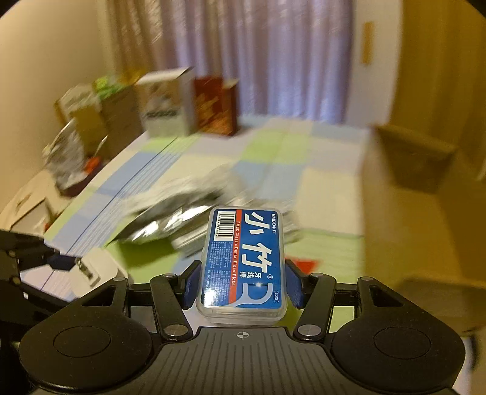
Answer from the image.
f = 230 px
Operator: Tell me the distance between the blue label at pixel (242,270) and the cardboard box at pixel (166,94). (Unit: mm)
Robot: My estimate is 550 mm.
Operator: What depth does the camera see the blue label at? (Unit: mm)
Robot: About 123 mm from the camera.
Operator: How wide does the hand have to open to take the blue label? (Unit: mm)
Robot: It's about 43 mm across.
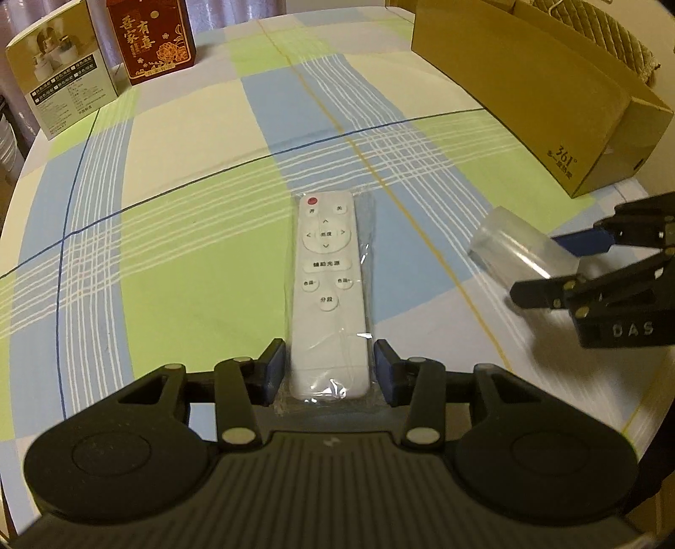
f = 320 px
Operator: Tell me the distance between the white remote at pixel (329,343) and the cardboard box at pixel (577,107). (Unit: mm)
Robot: My estimate is 291 mm.
Operator: What depth does the camera see the white remote at? (Unit: mm)
Robot: About 151 mm from the camera.
Operator: How wide does the hand have to open to take the white remote? (Unit: mm)
Robot: It's about 36 mm across.
